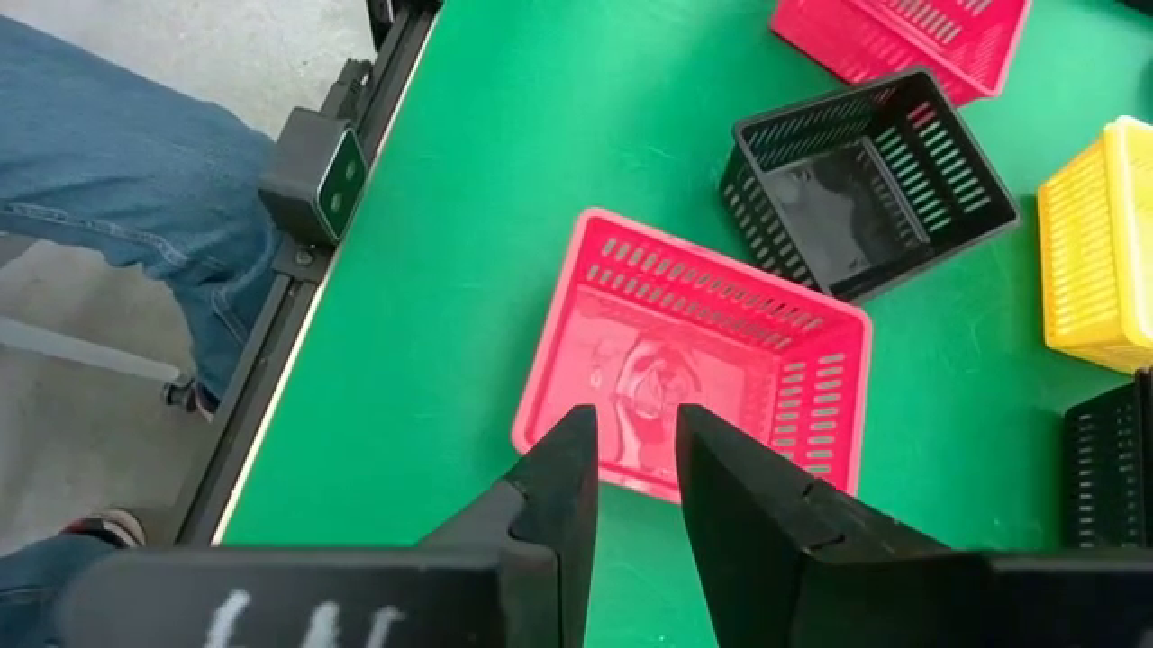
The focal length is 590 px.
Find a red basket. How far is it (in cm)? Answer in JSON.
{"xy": [867, 36], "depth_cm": 35.2}
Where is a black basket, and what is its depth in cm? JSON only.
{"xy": [862, 189], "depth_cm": 37.4}
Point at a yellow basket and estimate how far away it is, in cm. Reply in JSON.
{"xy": [1094, 198], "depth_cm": 35.7}
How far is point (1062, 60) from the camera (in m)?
0.464
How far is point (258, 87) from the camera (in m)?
1.128
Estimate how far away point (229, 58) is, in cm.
113.6
